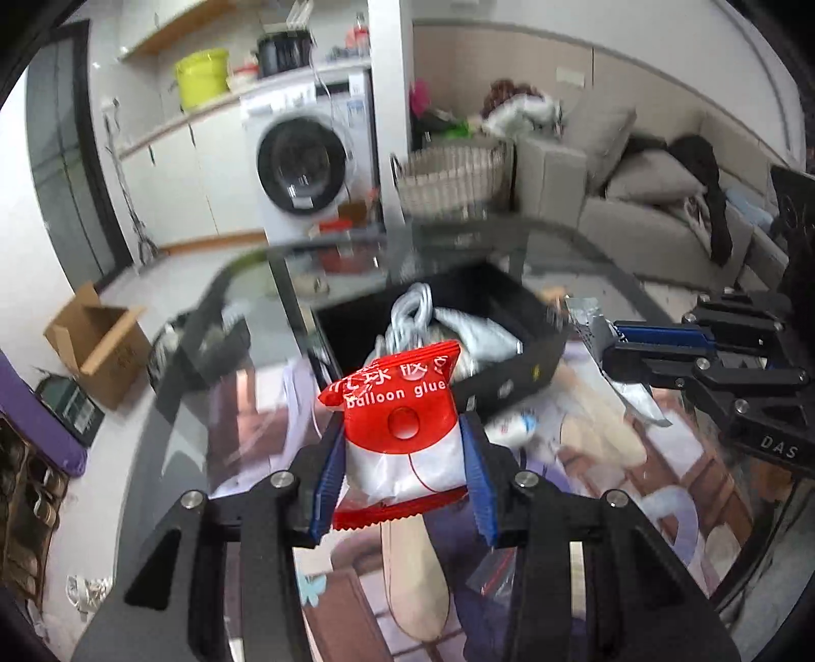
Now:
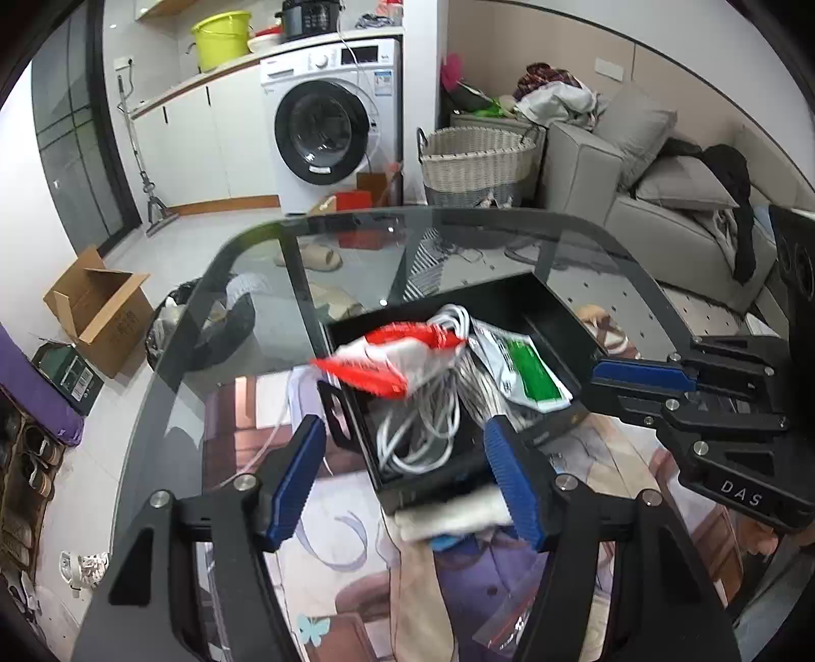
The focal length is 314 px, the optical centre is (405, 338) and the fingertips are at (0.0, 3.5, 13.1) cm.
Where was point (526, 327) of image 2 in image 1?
[492, 307]
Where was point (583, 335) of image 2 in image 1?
[539, 305]
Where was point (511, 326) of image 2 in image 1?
[477, 309]
